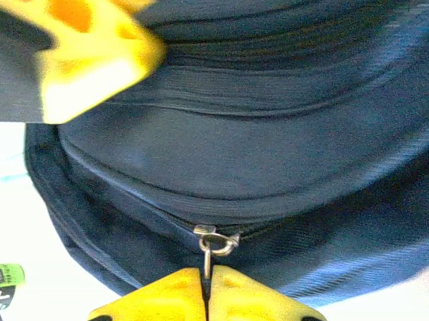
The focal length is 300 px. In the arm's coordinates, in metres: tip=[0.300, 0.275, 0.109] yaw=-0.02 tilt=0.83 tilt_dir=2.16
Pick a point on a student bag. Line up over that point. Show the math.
Student bag: pixel (264, 164)
Going straight down, the gripper lands at: (293, 261)
Gap right in the image ≈ 0.018 m, ignoring height (the point only appears left of the landing spot because of the viewpoint)
Gap up in the image ≈ 0.037 m
Image right, in the arm's axes = (cos(yaw), sin(yaw)) = (cos(-0.02), sin(-0.02)) = (1.000, -0.020)
Image up, in the arm's axes = (-sin(yaw), cos(yaw)) = (0.020, 1.000)
Move = gap right × image right + gap up × image up = 0.018 × (1.000, -0.020) + 0.037 × (0.020, 1.000) = (0.019, 0.037) m
New position = tip + move = (0.300, 0.275) + (0.019, 0.037) = (0.319, 0.312) m
Length of the move = √(0.019² + 0.037²) = 0.042 m
Lined up to begin with (within 0.02 m)? 0.042 ≥ 0.02, so no
